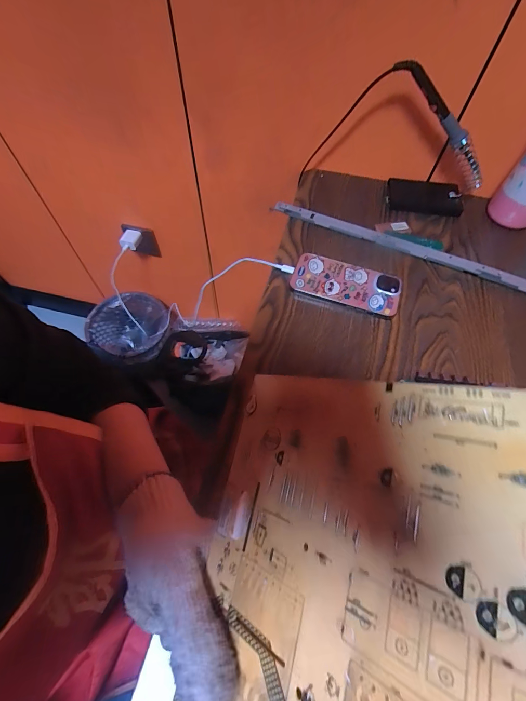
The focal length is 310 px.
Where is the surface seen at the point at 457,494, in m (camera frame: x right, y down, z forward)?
(0.071, 0.053, 0.115)

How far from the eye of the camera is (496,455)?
11.1 centimetres

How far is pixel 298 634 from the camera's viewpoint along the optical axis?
0.452 ft

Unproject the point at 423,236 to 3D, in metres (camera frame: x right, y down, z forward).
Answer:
(0.246, -0.175, 0.482)

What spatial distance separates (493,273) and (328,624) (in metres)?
0.475

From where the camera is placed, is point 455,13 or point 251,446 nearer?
point 251,446

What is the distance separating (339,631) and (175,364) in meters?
0.878

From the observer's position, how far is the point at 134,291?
108.9 centimetres

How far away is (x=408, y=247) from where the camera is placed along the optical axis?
46.4cm

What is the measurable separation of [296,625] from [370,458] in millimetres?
81

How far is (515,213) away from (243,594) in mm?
592

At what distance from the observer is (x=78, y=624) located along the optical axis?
9.42 inches

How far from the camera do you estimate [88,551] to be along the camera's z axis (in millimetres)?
267

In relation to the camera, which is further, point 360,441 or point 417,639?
point 360,441

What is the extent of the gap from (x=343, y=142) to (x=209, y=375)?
662mm

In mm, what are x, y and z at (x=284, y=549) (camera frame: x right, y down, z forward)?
(10, 98, 156)

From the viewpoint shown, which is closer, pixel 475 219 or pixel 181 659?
pixel 181 659

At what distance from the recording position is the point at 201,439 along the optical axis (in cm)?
90.2

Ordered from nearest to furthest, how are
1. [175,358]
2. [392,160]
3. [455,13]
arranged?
[455,13] < [392,160] < [175,358]

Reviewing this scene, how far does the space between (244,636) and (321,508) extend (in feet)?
0.247

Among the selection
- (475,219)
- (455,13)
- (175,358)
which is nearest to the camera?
(455,13)

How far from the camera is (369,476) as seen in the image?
13.9 centimetres

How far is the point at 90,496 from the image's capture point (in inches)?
10.40
